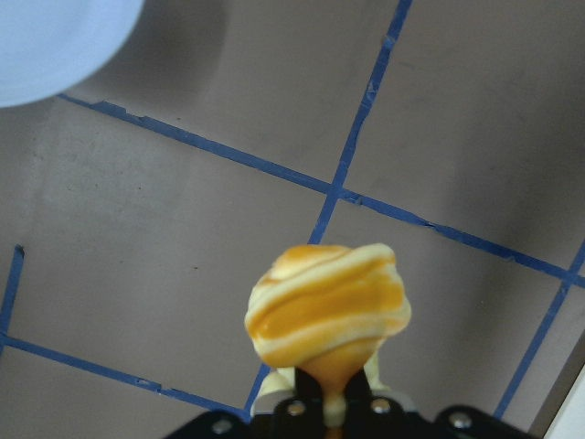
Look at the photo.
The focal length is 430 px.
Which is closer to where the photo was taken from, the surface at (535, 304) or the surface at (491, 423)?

The surface at (491, 423).

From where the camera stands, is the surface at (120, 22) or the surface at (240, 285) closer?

The surface at (120, 22).

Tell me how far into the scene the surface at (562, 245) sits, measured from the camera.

0.393 m.

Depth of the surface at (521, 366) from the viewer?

0.419 m.

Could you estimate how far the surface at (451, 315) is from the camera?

0.406 m.

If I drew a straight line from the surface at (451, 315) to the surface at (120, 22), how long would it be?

0.388 m.

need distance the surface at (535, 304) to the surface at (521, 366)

0.066 m.

